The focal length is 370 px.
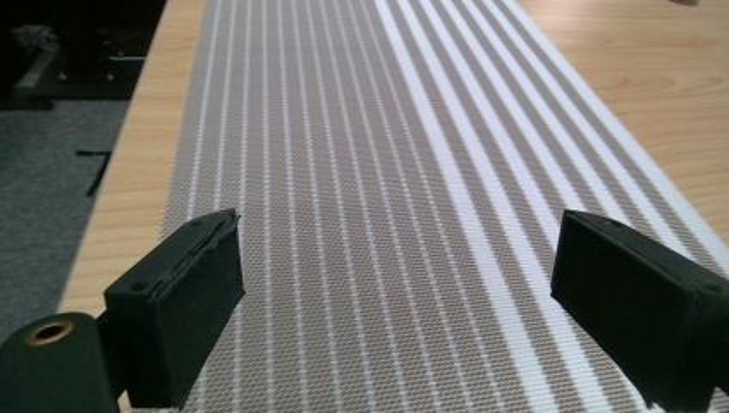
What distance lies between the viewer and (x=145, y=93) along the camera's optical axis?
0.240 m

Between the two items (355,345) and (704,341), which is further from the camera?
(355,345)

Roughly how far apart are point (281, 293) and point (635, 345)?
132 mm

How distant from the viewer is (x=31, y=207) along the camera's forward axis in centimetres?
90.9

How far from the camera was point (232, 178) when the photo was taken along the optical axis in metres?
0.205

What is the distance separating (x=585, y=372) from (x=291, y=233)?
146mm

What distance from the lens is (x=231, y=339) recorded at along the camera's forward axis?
0.154 metres

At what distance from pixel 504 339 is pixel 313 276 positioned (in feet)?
0.295

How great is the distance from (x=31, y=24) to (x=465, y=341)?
162.3cm

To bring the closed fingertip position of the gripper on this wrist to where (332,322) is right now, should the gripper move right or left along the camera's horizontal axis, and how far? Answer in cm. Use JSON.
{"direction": "left", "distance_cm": 2.4}

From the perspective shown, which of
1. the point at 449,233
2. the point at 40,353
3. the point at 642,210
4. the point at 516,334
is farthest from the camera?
the point at 642,210

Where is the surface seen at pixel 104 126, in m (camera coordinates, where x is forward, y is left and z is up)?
(1.093, 0.766, 0.235)

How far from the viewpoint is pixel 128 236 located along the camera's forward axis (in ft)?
0.582

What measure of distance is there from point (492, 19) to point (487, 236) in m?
0.246

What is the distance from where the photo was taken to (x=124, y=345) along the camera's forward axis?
0.204 ft

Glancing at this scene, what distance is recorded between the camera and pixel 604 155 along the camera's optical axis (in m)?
0.243

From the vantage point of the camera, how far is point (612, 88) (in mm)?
294

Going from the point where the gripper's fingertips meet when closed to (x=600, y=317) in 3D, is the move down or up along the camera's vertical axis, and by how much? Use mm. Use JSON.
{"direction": "down", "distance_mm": 17}

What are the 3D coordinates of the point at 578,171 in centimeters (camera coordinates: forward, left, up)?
(23.1, -13.5, 2.2)

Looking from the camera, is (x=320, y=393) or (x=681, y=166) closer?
(x=320, y=393)

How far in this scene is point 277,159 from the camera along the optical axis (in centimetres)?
21.6

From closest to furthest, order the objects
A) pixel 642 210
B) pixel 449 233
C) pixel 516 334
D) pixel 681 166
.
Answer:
pixel 516 334 < pixel 449 233 < pixel 642 210 < pixel 681 166

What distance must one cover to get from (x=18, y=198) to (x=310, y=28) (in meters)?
1.031

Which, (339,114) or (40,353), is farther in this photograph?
(339,114)

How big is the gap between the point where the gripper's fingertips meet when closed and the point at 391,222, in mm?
84

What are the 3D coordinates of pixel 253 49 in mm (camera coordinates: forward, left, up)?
(280, 82, 118)

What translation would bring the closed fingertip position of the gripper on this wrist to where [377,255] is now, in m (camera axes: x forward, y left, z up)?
(0.072, 0.003, -0.018)
